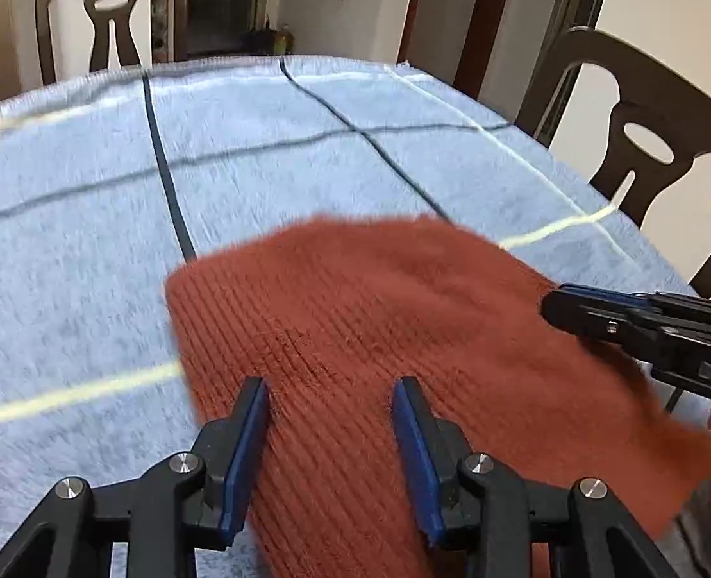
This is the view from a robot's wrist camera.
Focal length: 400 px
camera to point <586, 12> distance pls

About 1798 millimetres.

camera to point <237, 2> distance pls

About 2846 millimetres.

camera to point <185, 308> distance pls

About 147 millimetres.

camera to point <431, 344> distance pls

About 144 millimetres.

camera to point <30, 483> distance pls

About 99 millimetres.

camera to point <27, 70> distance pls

About 597 millimetres.

